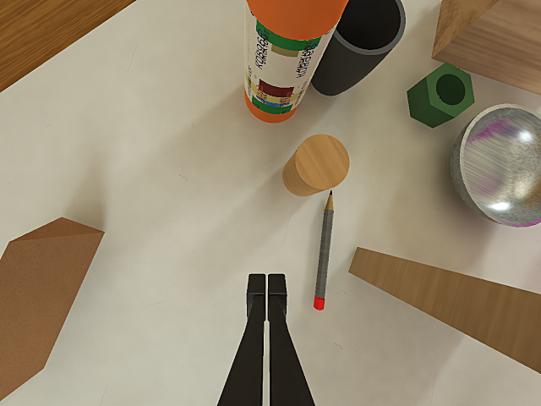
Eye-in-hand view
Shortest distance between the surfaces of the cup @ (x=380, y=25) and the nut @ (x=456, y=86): 0.046 m
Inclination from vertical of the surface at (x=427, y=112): 0 deg
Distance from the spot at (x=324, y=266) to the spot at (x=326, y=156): 0.081 m
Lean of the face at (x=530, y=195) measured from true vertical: 40 deg
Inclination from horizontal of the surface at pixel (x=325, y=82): 79 deg
